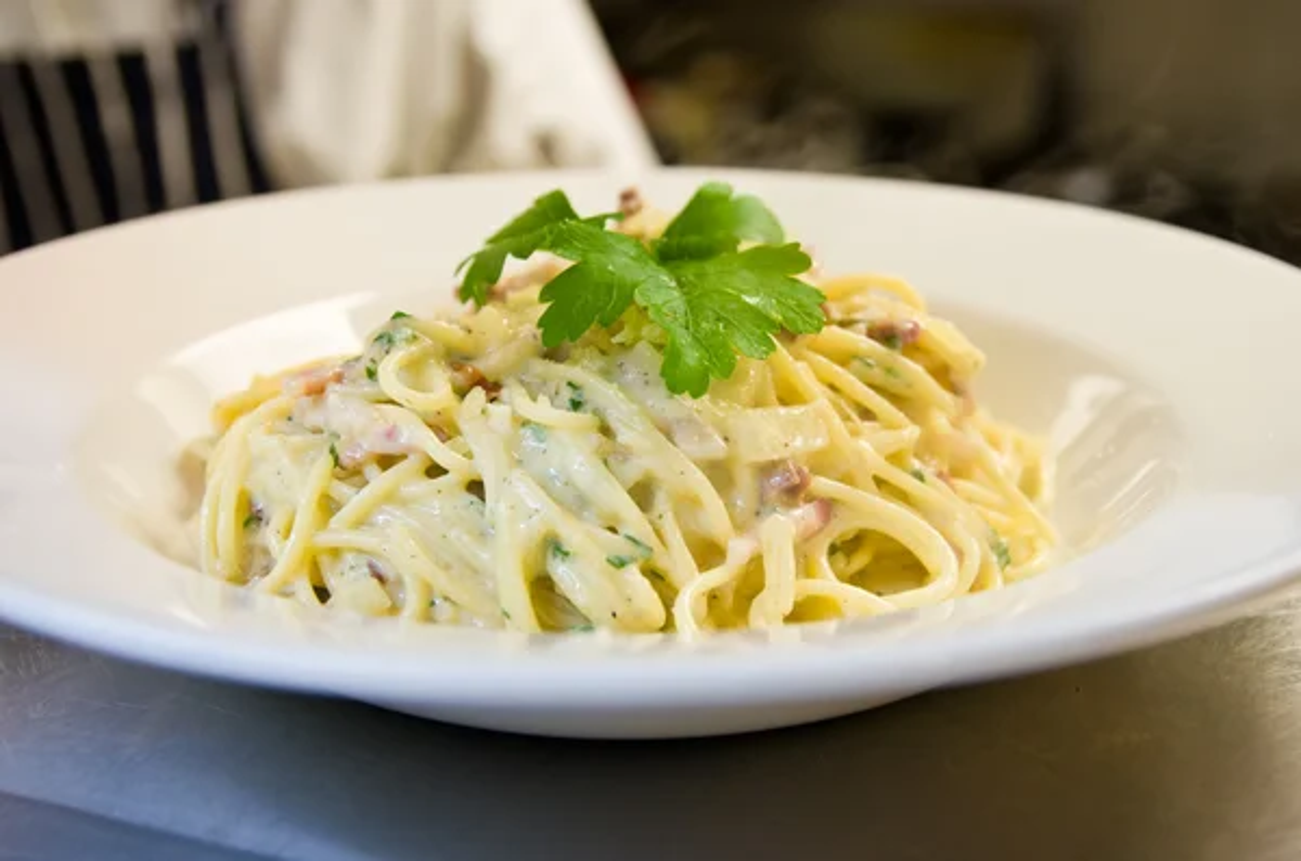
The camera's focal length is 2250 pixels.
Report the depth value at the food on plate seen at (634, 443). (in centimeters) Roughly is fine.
38 cm from the camera.
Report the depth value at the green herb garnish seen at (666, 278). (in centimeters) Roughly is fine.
38 cm from the camera.
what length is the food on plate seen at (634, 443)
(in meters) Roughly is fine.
It measures roughly 0.14 m.
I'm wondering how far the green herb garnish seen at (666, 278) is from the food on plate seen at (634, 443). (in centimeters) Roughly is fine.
That's roughly 3 cm.
